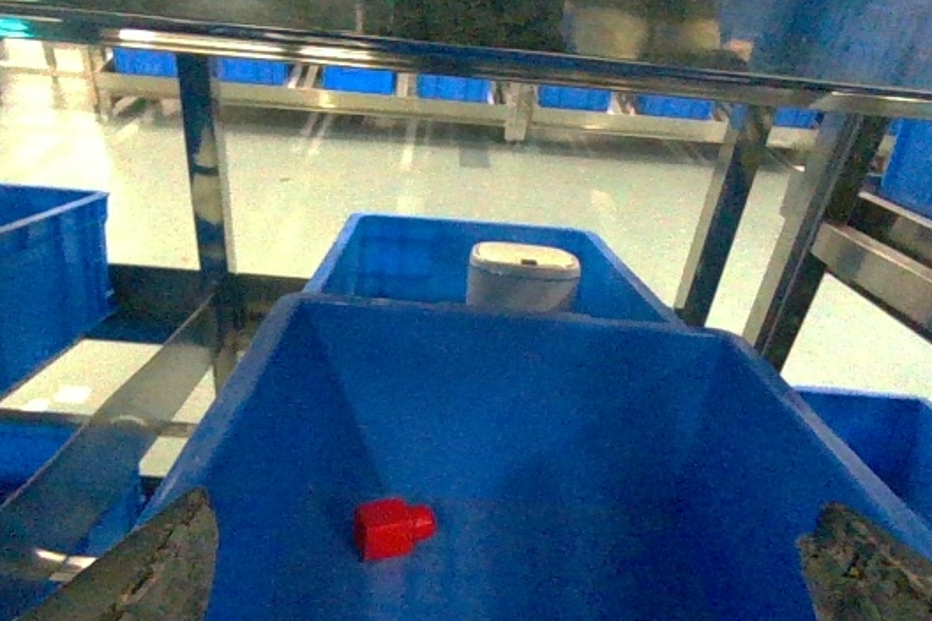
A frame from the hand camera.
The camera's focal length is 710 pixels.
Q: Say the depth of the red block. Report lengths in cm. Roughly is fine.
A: 52cm
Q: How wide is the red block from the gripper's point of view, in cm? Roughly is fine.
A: 4cm
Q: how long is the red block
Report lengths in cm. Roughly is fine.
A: 6cm
